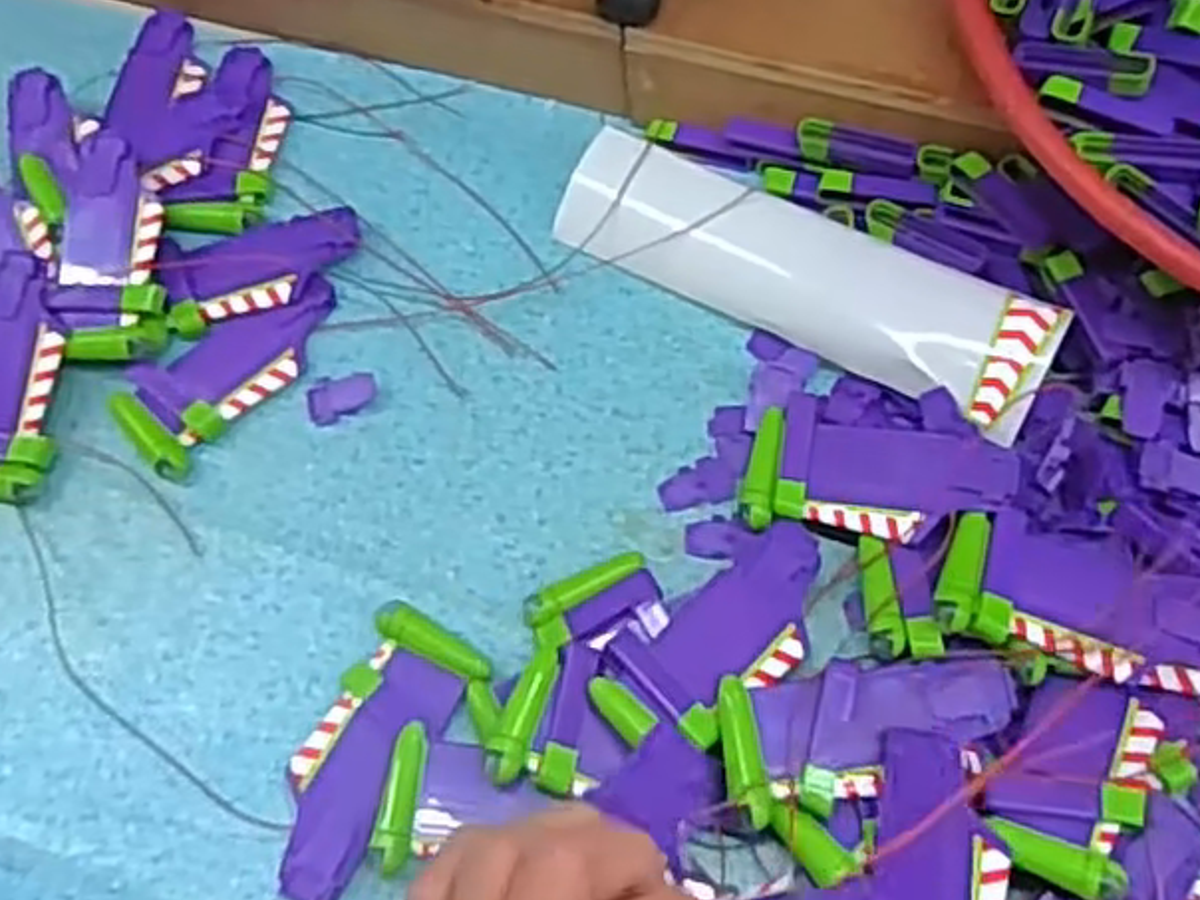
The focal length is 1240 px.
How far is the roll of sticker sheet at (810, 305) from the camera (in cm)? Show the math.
Endpoints: (572, 169), (1041, 384)
Actual span ≈ 19.3 cm
Span in pixels = √((1041 − 572)² + (384 − 169)²) = 516 px
Distance = focal length × actual span ÷ span in pixels = 1240 × 19.3 ÷ 516 = 46.4 cm
